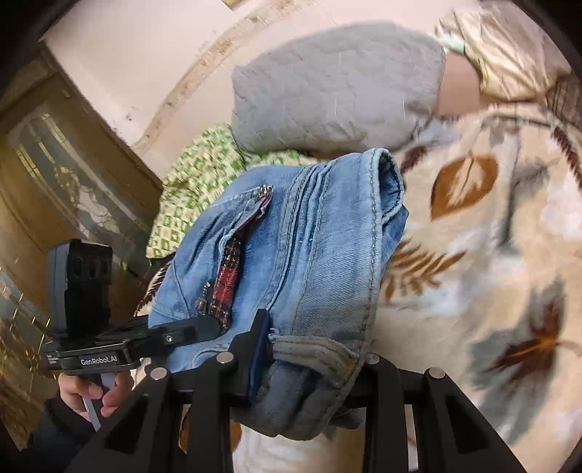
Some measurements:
(1) What's the length of the vector from pixel 219,92 to pixel 418,316?
[1] 1018 mm
[2] 1530 mm
[3] 677 mm
Solution: 1
(2) Report the point-to-point distance between pixel 411,389 and pixel 234,279.
[1] 74 mm
[2] 143 mm
Solution: 2
(3) Say the depth of pixel 418,316.
[1] 187 mm
[2] 349 mm
Solution: 1
(4) Tell me: pixel 158,139 or pixel 219,92, which is nearer the camera?
[1] pixel 158,139
[2] pixel 219,92
Solution: 2
(5) Give me the range from the camera to pixel 411,389.
[1] 66 mm
[2] 12 mm
[3] 37 mm
[4] 21 mm
Solution: 1
